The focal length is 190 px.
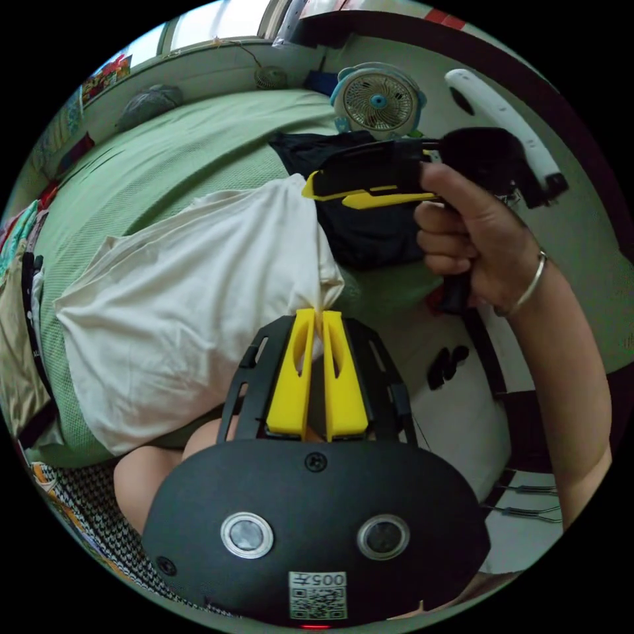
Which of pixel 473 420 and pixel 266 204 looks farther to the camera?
pixel 473 420

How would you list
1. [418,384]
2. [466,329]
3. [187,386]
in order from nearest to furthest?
[187,386], [418,384], [466,329]

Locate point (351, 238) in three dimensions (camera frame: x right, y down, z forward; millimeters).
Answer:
(49, -138, 285)

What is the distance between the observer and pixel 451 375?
3.123 ft

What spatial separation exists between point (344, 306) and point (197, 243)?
0.270 metres

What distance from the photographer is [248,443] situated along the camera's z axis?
0.162 feet

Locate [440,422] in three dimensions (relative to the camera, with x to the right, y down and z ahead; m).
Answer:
(0.733, 0.614, 0.904)

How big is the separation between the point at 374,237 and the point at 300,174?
20.5 centimetres

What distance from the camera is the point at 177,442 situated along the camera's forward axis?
23.7 centimetres

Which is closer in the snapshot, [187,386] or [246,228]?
[187,386]

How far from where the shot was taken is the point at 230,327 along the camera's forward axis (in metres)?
0.245

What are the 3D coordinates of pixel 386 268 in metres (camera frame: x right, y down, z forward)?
(0.121, -0.099, 0.320)

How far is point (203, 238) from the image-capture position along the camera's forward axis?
0.254 m

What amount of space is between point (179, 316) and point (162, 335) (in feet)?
0.129

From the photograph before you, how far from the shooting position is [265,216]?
0.286 m

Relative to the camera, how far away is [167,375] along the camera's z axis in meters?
0.206

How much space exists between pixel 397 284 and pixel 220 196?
38.5cm

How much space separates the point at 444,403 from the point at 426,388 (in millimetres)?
199

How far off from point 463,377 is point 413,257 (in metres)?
1.145

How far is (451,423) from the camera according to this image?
91.7 cm

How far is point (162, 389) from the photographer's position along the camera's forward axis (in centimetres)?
20.3

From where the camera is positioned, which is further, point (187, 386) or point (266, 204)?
point (266, 204)

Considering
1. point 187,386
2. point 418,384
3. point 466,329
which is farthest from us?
point 466,329
